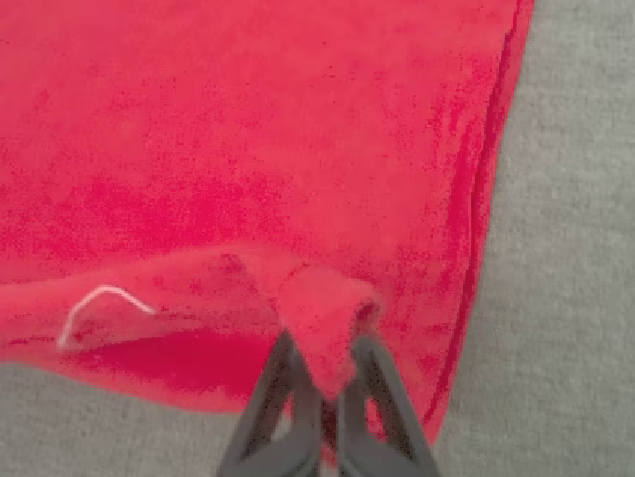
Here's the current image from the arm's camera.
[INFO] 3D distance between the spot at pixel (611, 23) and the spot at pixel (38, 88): 8 inches.
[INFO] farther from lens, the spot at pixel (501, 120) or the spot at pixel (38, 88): The spot at pixel (38, 88).
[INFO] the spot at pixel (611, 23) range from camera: 10 inches.
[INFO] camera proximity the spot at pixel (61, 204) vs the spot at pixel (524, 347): The spot at pixel (524, 347).
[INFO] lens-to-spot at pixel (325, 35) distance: 11 inches.
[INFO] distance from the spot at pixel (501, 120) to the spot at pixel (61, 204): 6 inches.
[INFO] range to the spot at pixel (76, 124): 10 inches.
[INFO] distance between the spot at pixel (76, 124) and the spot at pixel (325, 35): 4 inches.
